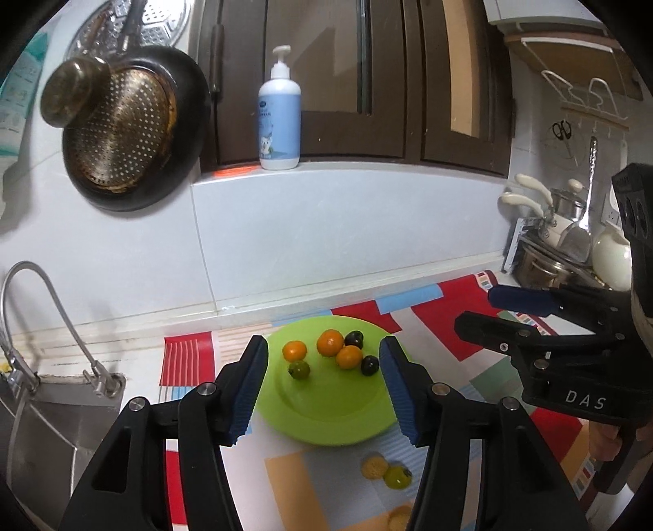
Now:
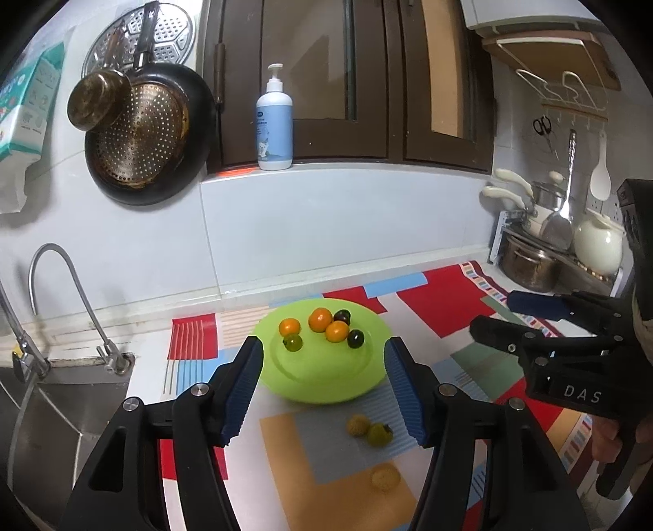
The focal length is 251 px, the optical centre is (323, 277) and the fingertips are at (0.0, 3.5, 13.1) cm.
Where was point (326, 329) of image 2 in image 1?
[337, 354]
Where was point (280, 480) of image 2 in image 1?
[290, 524]
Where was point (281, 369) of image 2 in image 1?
[287, 402]
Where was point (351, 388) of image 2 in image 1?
[366, 425]
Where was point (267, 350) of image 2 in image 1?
[271, 372]
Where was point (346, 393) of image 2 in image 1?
[361, 432]
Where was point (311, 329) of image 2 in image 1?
[319, 353]
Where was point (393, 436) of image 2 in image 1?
[412, 479]
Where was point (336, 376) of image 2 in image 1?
[349, 410]
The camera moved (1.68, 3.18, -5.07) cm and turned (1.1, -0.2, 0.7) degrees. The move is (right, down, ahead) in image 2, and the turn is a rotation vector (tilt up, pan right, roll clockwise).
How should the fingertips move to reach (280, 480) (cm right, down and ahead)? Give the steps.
Same point in image 1: (290, 524)
Lens distortion: too large to triangulate
Estimated depth ≈ 19.5 cm
Right of the camera ≈ -4.4 cm
Down from the camera ≈ 21.1 cm
Offset = (right, down, depth) - fingertips = (-4.4, 21.1, 19.5) - (0.0, 3.5, 13.1) = (-4.4, 17.6, 6.4) cm
Is that point where the fingertips would close? no
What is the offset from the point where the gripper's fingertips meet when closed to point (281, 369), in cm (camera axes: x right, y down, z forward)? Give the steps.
Same point in image 1: (287, 402)
Lens distortion: too large to triangulate
Estimated depth ≈ 32.7 cm
Right of the camera ≈ -5.8 cm
Down from the camera ≈ 12.7 cm
Offset = (right, down, depth) - fingertips = (-5.8, 12.7, 32.7) - (0.0, 3.5, 13.1) = (-5.8, 9.2, 19.6) cm
Is that point where the fingertips would close? no
